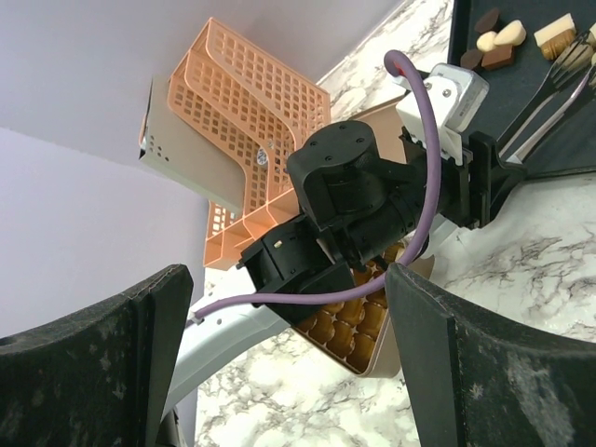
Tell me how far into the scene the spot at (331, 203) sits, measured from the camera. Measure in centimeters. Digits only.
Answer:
28.7
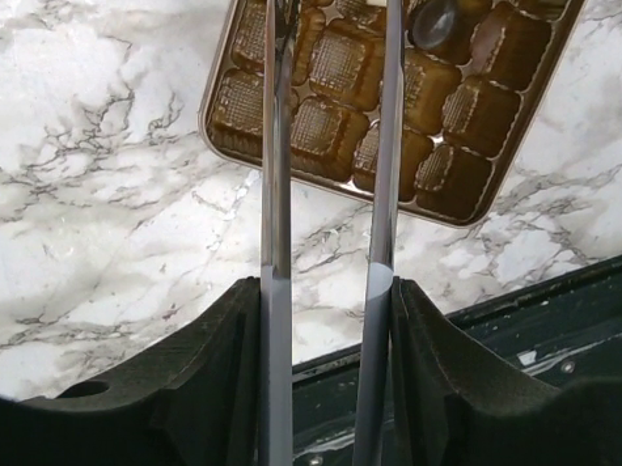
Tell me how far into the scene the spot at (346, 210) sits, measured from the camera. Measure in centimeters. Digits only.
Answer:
36.3
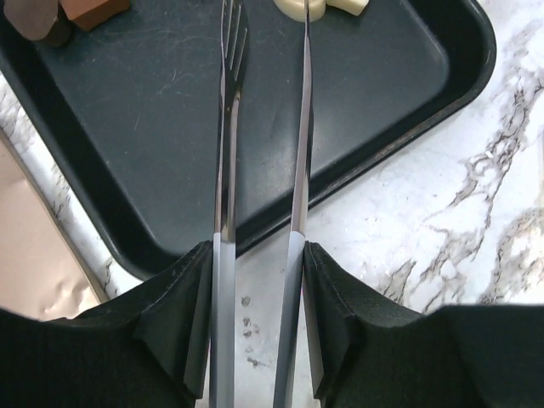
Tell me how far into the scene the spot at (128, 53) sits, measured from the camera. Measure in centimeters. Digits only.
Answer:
21.0
